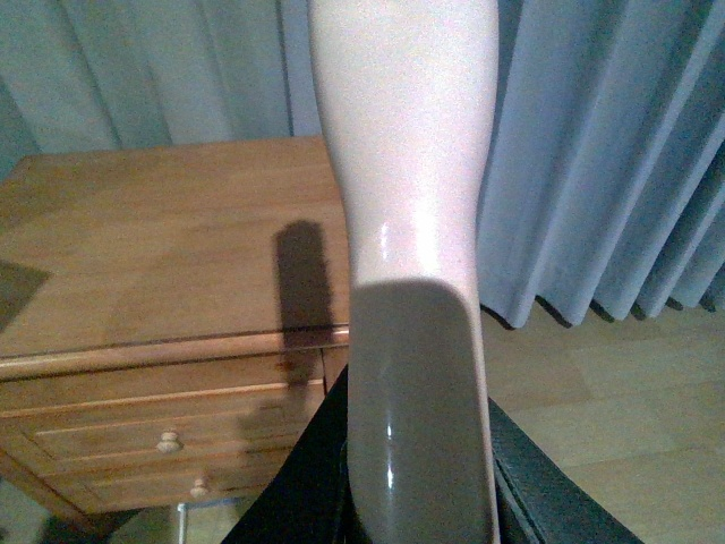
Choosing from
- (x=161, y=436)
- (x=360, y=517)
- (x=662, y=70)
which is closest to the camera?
(x=360, y=517)

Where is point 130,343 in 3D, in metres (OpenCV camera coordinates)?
(-0.212, 0.062, 0.411)

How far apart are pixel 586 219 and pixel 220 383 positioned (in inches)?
31.04

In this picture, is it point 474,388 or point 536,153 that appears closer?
point 474,388

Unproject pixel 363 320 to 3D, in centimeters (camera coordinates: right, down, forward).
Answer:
(0.0, 0.7, 7.3)

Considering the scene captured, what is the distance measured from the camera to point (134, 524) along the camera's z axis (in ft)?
2.430

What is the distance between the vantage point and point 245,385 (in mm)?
469

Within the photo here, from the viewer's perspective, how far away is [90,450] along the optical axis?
0.520 meters

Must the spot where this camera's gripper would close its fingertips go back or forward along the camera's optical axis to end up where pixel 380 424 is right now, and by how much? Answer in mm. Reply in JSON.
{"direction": "back", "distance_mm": 33}

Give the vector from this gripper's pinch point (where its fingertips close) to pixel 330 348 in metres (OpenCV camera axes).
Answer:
(-0.039, 0.047, 0.334)

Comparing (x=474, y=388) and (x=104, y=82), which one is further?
(x=104, y=82)

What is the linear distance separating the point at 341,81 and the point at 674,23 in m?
0.809

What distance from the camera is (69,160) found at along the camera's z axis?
657 mm

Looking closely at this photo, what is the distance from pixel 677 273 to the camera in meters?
0.987

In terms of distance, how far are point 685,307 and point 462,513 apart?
4.392 feet

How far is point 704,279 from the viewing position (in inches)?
40.71

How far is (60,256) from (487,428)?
1.843ft

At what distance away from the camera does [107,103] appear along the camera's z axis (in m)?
0.647

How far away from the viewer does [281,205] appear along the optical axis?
570 mm

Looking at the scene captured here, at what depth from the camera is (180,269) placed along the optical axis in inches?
19.05

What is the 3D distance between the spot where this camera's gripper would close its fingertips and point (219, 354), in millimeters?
347

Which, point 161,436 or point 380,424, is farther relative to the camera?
point 161,436

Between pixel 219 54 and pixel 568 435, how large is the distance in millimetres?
897

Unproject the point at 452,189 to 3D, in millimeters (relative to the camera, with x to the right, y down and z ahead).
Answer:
(15, -15, 77)

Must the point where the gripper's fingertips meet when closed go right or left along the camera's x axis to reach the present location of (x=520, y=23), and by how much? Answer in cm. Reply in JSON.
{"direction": "right", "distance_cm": 20.8}

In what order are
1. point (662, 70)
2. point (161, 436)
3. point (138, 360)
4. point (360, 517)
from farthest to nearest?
point (662, 70), point (161, 436), point (138, 360), point (360, 517)

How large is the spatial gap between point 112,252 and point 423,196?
0.521m
